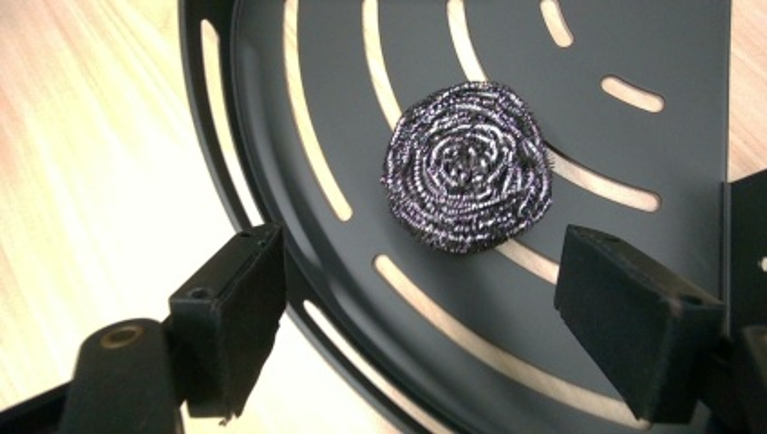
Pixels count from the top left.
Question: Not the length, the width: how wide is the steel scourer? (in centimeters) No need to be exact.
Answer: Approximately 5 centimeters.

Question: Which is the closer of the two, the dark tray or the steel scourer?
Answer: the steel scourer

